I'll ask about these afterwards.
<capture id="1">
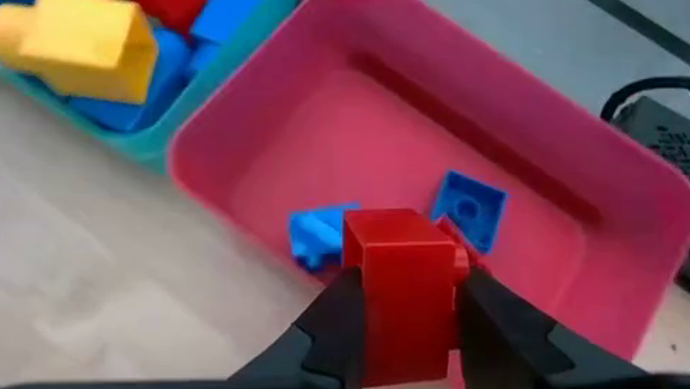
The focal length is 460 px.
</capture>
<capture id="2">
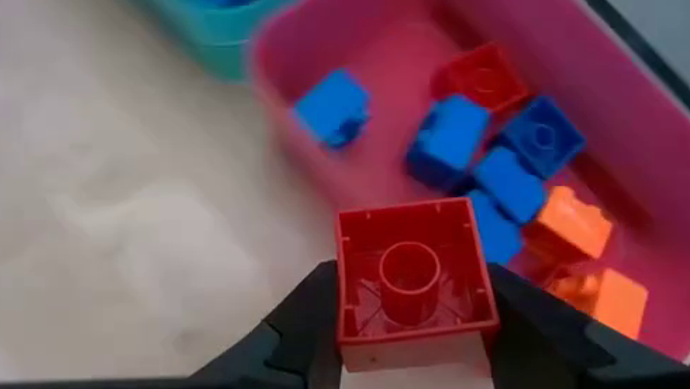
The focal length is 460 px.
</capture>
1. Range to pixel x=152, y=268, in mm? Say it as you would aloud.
one hundred ninety-two millimetres
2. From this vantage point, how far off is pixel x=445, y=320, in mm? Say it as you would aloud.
ninety-one millimetres
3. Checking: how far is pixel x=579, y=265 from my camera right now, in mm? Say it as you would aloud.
two hundred nine millimetres
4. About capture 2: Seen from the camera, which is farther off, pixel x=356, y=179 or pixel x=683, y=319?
pixel x=356, y=179
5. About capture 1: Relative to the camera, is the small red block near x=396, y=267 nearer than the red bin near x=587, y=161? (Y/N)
Y
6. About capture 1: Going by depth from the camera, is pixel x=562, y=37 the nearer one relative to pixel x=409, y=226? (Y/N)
N
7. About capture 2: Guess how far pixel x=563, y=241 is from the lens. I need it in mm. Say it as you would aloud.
one hundred eighty-six millimetres
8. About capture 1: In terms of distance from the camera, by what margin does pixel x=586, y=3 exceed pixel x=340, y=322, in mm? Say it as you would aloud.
one thousand two hundred fifty-nine millimetres
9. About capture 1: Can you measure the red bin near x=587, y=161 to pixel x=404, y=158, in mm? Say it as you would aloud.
eighty-seven millimetres
